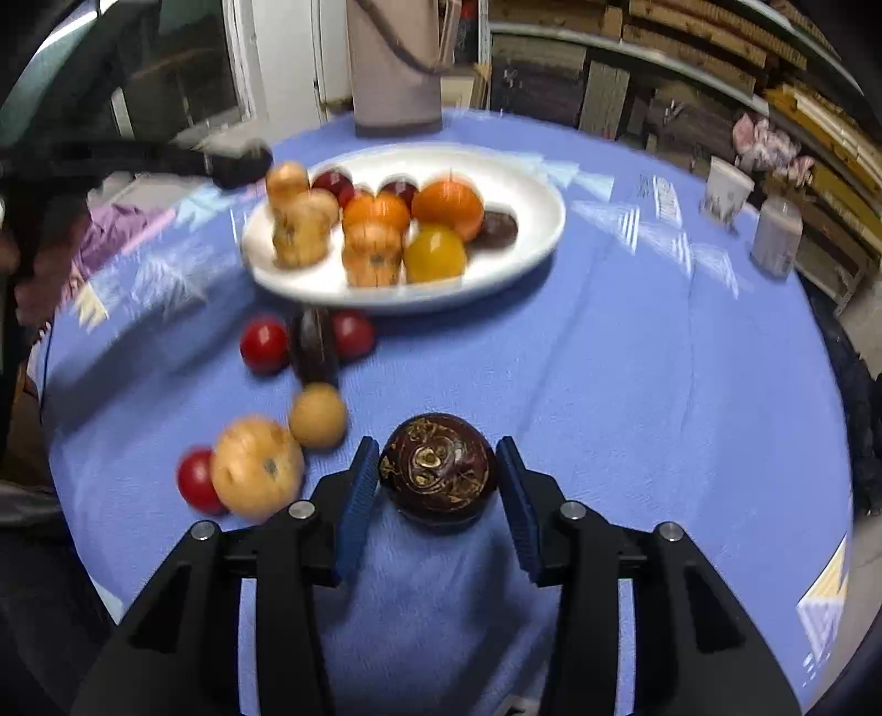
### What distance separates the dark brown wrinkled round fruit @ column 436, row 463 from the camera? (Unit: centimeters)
10.8

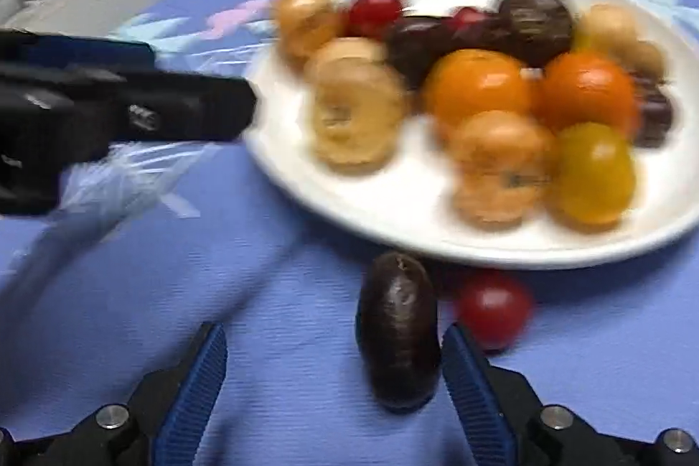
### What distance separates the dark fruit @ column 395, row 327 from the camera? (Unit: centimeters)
11.5

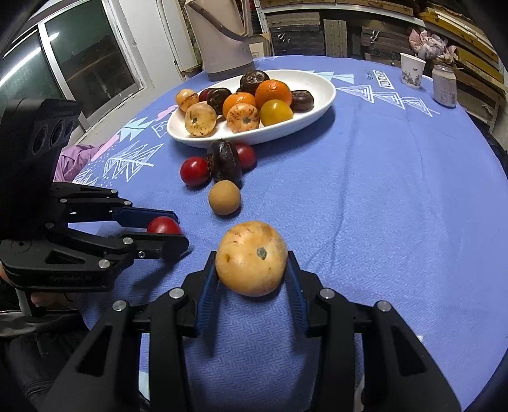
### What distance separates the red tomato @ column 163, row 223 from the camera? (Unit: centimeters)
14.2

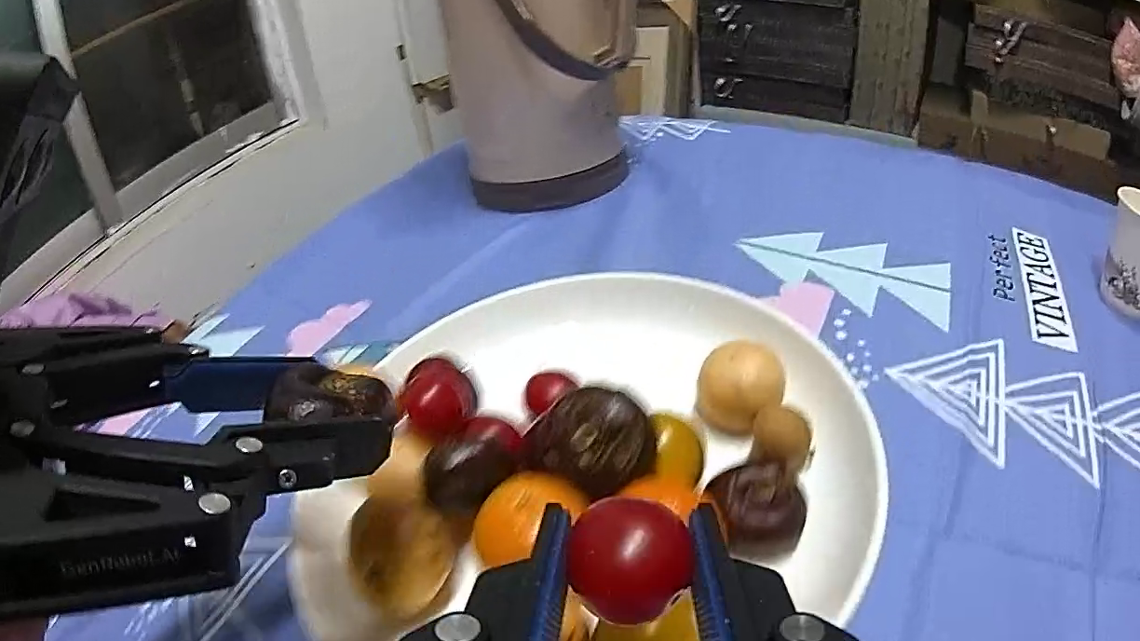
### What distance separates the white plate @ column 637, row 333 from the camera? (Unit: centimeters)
31.8

